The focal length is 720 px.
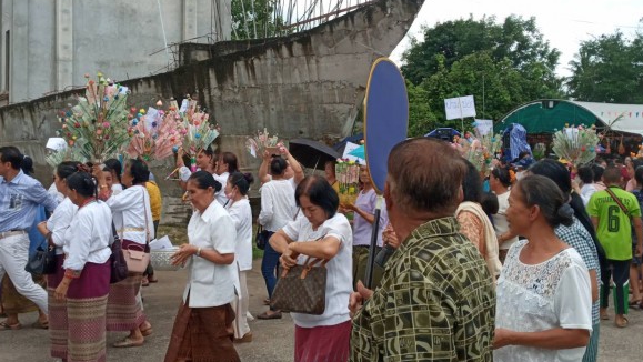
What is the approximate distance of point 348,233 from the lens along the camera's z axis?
4389 mm

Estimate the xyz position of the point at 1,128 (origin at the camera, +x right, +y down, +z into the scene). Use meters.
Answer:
(-8.95, -1.47, 19.60)

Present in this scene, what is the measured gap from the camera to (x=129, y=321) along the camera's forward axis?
694 cm

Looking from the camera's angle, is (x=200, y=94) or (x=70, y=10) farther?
(x=70, y=10)

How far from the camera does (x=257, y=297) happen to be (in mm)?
9447

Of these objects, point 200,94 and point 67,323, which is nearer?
point 67,323

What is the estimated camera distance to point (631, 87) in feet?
148

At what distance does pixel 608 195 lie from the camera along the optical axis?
837 centimetres

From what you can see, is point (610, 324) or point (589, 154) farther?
point (589, 154)

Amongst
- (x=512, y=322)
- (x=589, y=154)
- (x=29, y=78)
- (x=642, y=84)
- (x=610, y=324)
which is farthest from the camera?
(x=642, y=84)

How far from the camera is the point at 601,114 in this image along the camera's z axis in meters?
25.4

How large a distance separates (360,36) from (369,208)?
7.72 metres

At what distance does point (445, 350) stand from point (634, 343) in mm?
6458

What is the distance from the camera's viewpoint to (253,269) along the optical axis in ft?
37.5

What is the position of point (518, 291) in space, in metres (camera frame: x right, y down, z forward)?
(0.82, 0.46, 3.10)

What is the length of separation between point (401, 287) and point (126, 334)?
19.9 feet

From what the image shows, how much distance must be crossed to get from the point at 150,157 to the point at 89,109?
1132 millimetres

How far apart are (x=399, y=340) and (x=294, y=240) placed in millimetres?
2784

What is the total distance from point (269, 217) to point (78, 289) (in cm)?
288

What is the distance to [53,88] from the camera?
20.5 metres

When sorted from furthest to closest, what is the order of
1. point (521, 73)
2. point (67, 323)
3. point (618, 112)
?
point (521, 73), point (618, 112), point (67, 323)

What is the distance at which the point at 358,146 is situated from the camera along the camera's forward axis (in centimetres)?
776

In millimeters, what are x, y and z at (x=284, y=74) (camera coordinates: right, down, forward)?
(-729, -2108, 14229)
